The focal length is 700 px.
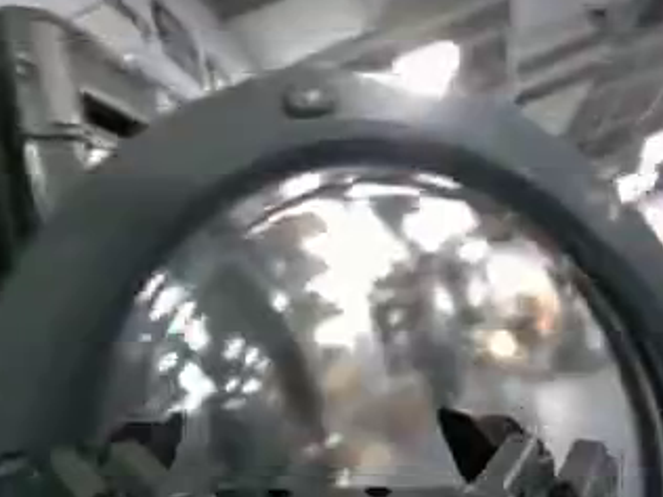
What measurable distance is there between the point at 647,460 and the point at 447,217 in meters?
0.238

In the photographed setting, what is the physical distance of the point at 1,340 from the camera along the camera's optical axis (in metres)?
0.391

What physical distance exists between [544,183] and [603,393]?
0.547ft

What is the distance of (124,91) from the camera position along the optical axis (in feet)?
2.692

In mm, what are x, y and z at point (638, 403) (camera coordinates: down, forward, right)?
(117, 534, 231)

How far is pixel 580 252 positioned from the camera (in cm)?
53.2

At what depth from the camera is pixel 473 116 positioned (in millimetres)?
514

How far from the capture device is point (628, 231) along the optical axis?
1.756ft

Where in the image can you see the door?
(305, 124)

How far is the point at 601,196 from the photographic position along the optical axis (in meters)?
0.537

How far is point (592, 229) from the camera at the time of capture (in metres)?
0.523

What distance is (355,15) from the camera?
5563mm

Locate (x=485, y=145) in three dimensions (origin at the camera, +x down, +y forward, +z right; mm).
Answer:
(-74, 510, 110)
